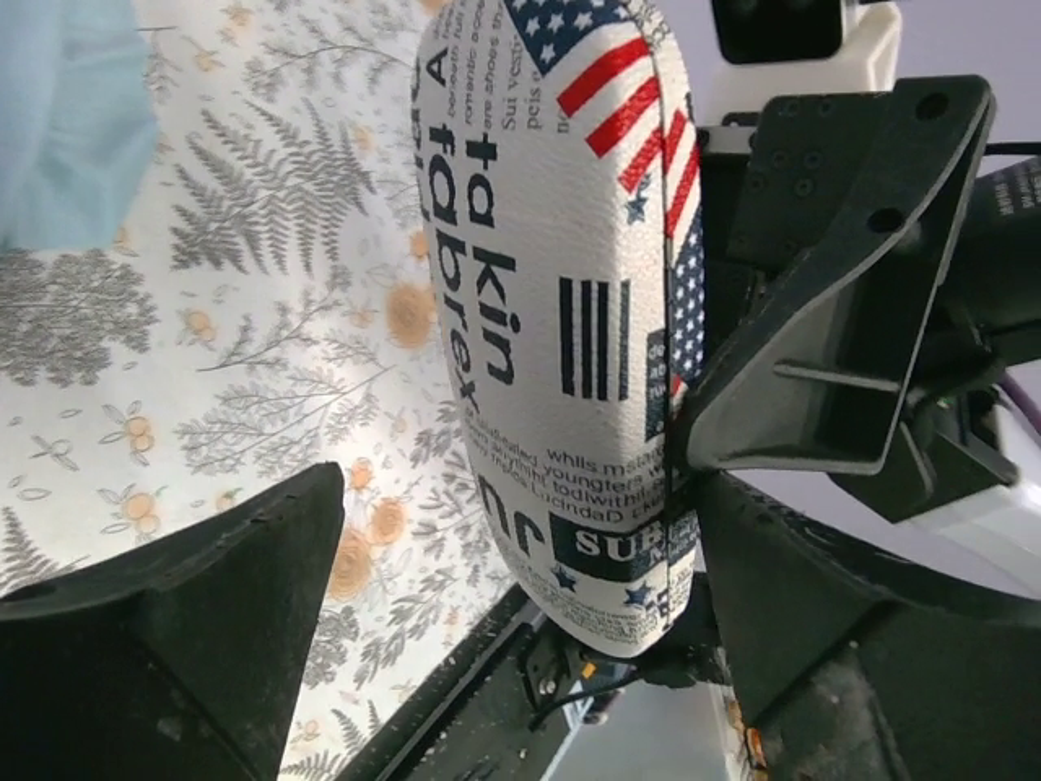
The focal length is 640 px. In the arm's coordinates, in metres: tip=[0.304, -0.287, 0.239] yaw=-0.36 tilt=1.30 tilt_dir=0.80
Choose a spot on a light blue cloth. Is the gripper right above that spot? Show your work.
Light blue cloth: at (77, 122)
Going straight down, the gripper lands at: (514, 478)
Offset right in the image ≈ -0.032 m
Offset up in the image ≈ 0.164 m
Image right, in the arm's axes = (cos(yaw), sin(yaw)) = (cos(-0.36), sin(-0.36)) = (0.936, -0.352)
Image up, in the arm's axes = (-sin(yaw), cos(yaw)) = (0.352, 0.936)
Move = offset right × image right + offset up × image up = -0.032 × (0.936, -0.352) + 0.164 × (0.352, 0.936) = (0.028, 0.165) m
Target = tip + move = (0.304, -0.287) + (0.028, 0.165) = (0.332, -0.122) m
Length of the move = √(0.028² + 0.165²) = 0.167 m
Lined up (within 0.02 m)? 0.167 ≥ 0.02, so no
